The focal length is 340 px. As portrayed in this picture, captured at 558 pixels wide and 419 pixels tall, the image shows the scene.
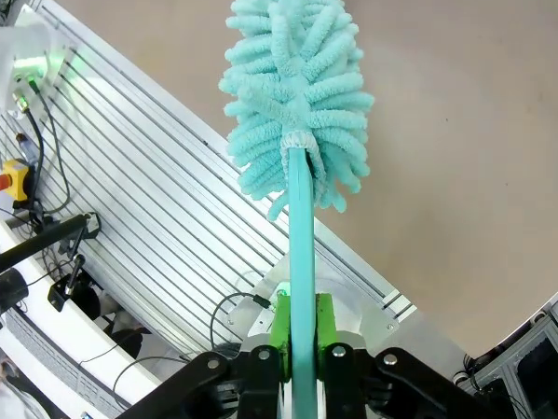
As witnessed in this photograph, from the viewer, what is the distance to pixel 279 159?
135mm

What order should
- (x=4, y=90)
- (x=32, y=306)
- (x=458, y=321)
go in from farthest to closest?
(x=32, y=306)
(x=4, y=90)
(x=458, y=321)

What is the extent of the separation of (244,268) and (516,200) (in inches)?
17.33

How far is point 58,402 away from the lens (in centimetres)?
79.8

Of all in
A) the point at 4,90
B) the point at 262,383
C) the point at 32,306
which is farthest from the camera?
the point at 32,306

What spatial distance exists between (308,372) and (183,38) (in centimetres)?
37.2

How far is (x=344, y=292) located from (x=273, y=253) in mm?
135

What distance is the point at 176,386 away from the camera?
0.289 ft

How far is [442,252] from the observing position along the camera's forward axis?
1.176 ft

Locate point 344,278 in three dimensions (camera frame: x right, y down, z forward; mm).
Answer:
(107, 113, 537)

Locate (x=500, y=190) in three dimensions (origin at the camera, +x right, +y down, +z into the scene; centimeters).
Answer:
(24.9, -2.2, 32.1)

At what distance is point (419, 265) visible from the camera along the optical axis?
36.9 cm

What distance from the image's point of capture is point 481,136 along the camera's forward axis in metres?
0.310

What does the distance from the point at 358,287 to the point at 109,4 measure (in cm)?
57.3

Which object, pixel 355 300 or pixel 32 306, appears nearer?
pixel 355 300

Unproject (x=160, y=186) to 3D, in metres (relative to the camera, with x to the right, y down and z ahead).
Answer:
(-0.212, -0.042, 0.576)

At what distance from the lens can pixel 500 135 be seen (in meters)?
0.304

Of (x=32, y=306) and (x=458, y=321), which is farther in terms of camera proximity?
(x=32, y=306)

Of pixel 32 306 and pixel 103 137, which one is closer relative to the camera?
pixel 103 137

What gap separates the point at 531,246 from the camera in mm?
328

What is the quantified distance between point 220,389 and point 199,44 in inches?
14.19

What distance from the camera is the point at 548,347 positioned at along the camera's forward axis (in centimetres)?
97.0

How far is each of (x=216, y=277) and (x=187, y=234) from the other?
9.5 cm
